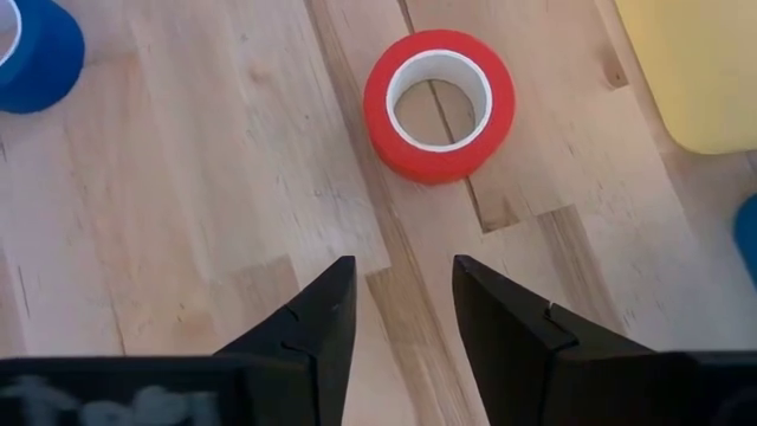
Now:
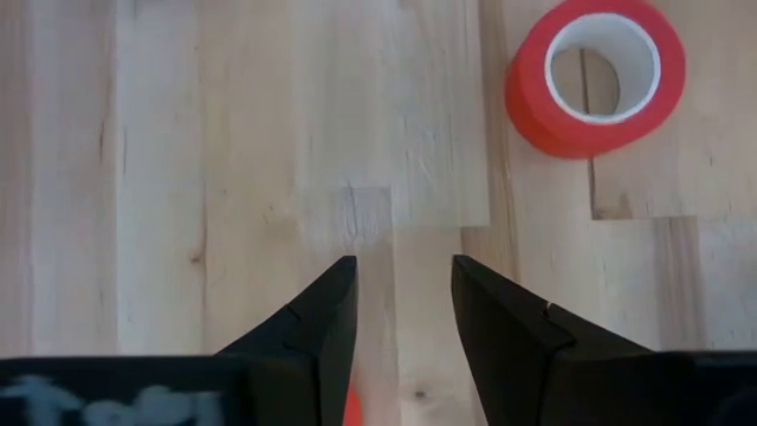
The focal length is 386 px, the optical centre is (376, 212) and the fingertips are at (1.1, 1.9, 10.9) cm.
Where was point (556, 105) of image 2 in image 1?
[408, 145]
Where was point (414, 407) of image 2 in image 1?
out of view
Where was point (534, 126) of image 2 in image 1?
[397, 167]
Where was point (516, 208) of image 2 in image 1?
[411, 243]
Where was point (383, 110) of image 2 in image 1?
[264, 184]
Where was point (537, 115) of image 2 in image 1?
[394, 158]
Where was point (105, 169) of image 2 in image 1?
[8, 316]
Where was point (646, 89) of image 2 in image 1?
[484, 107]
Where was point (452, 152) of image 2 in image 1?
[338, 204]
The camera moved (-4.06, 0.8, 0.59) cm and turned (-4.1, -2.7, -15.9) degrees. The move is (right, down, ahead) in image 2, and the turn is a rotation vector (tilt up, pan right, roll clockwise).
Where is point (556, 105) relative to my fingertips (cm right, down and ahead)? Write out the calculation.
In image 1: (408, 145)
Lens distortion: small
Corrected for the turn = (408, 145) rotated by (4.1, 2.7, 15.9) degrees = (448, 130)
Disparity in x = 448 - 556 = -108 px
Pixels from centre = 448 - 376 = 72 px
Depth = (focal length * move right - pixels from centre * move ahead) / disparity = (386 * (-4.06) - 72 * 0.59) / (-108) = (-1567.16 - 42.48) / (-108) = -1609.64 / (-108) = 14.9 cm
Right of the camera = (x - centre x) * depth / focal length = (556 - 376) * 14.9 / 386 = 6.9 cm
Down from the camera = (y - centre y) * depth / focal length = (105 - 212) * 14.9 / 386 = -4.1 cm
From the fingertips = (right, down, depth) - fingertips = (6.9, -4.1, 14.9) - (1.1, 1.9, 10.9) = (5.8, -6.0, 4.0) cm
Between the fingers? no
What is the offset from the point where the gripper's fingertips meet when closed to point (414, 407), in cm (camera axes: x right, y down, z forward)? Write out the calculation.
In image 1: out of view, so can't triangulate
Depth by eye ~ 17.1 cm
Right of the camera = (x - centre x) * depth / focal length = (414 - 376) * 17.1 / 386 = 1.7 cm
Down from the camera = (y - centre y) * depth / focal length = (407 - 212) * 17.1 / 386 = 8.6 cm
From the fingertips = (right, down, depth) - fingertips = (1.7, 8.6, 17.1) - (1.1, 1.9, 10.9) = (0.6, 6.7, 6.2) cm
Between the fingers? no
